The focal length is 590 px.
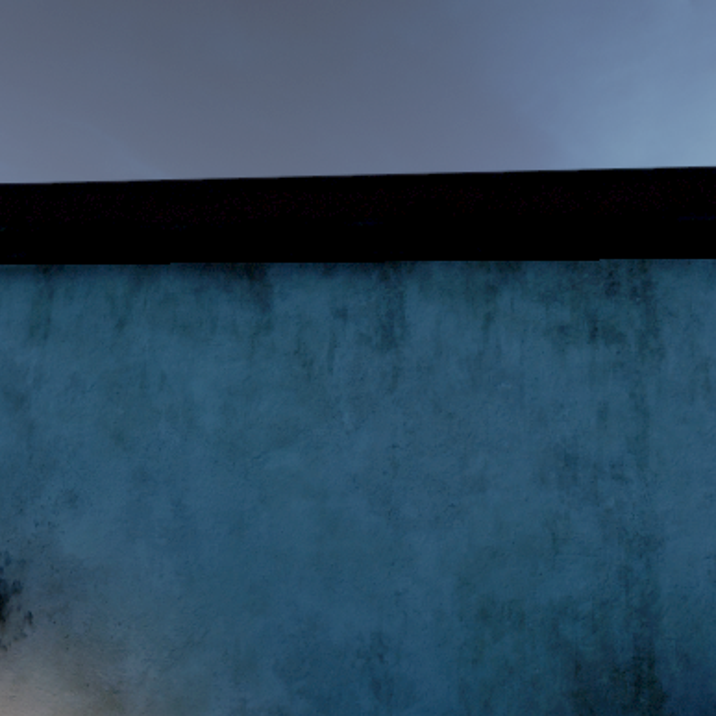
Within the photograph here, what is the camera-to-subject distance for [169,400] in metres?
2.02

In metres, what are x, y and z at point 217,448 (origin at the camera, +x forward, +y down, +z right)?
(1.95, 0.31, -0.46)

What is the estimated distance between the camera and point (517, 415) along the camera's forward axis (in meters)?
1.85

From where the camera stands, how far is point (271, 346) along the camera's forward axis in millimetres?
2023

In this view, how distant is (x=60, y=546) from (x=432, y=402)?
1323mm

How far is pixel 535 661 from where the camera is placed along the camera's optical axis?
164 cm

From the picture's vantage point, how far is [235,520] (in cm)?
188

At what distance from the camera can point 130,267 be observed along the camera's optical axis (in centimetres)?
217

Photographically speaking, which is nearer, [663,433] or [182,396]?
[663,433]

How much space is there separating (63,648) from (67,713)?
0.20 metres

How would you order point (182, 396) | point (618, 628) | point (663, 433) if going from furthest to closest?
1. point (182, 396)
2. point (663, 433)
3. point (618, 628)

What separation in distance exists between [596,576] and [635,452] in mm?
397

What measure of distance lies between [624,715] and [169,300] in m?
1.96

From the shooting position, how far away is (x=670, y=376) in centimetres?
182

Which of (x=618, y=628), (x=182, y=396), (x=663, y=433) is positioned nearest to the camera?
(x=618, y=628)

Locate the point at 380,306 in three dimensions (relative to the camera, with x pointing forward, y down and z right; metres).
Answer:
(2.01, -0.16, 0.08)

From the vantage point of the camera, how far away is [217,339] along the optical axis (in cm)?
205

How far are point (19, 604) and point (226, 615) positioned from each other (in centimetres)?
71

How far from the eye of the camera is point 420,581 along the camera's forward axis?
68.9 inches

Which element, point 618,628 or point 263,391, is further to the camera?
point 263,391

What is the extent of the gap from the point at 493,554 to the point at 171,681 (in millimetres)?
1091

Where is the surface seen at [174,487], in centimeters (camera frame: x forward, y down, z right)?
(194, 44, -60)
